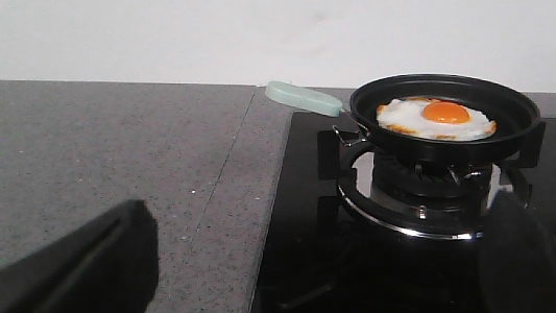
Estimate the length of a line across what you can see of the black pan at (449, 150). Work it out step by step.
Real size ≈ 15.8 cm
Opposite edges: (354, 119), (539, 119)
Size in the image = 539 - 354 = 185 px
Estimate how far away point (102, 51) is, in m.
0.720
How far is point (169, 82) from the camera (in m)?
0.743
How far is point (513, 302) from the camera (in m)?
0.094
